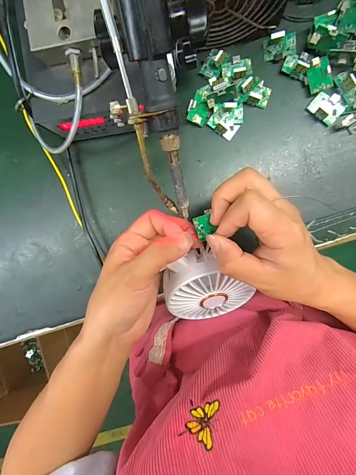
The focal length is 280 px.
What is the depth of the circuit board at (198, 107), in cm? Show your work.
Endpoints: (206, 87), (194, 124)
True span ~ 4.0 cm
Span in the image = sqrt((206 - 194)**2 + (124 - 87)**2) = 39 px
Distance = focal length * true span / span in the image = 280 * 4.0 / 39 = 28.7 cm
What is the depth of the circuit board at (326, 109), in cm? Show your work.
Endpoints: (338, 94), (316, 118)
True span ~ 3.3 cm
Span in the image = sqrt((338 - 316)**2 + (118 - 94)**2) = 33 px
Distance = focal length * true span / span in the image = 280 * 3.3 / 33 = 28.0 cm
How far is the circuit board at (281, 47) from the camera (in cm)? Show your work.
Endpoints: (262, 47), (296, 47)
True span ~ 3.4 cm
Span in the image = 296 - 262 = 34 px
Distance = focal length * true span / span in the image = 280 * 3.4 / 34 = 28.0 cm
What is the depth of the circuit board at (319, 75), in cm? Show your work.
Endpoints: (315, 57), (321, 91)
True span ~ 3.3 cm
Span in the image = sqrt((321 - 315)**2 + (91 - 57)**2) = 35 px
Distance = focal length * true span / span in the image = 280 * 3.3 / 35 = 26.4 cm
